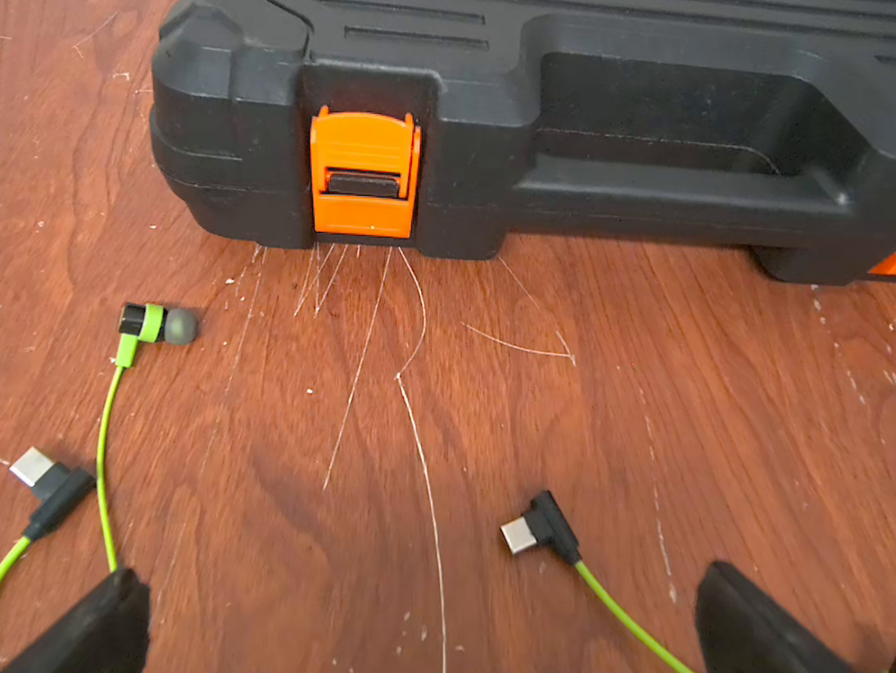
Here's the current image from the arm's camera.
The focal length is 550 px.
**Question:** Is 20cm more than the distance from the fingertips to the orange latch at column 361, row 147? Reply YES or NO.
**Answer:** YES

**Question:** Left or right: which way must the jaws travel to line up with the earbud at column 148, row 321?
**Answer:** left

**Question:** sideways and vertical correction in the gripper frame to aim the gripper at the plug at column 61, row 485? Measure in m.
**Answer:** left 0.101m, then down 0.027m

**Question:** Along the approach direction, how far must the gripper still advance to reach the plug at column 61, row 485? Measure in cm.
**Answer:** 5.0cm

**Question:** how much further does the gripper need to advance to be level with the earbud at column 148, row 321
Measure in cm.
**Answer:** 9.3cm

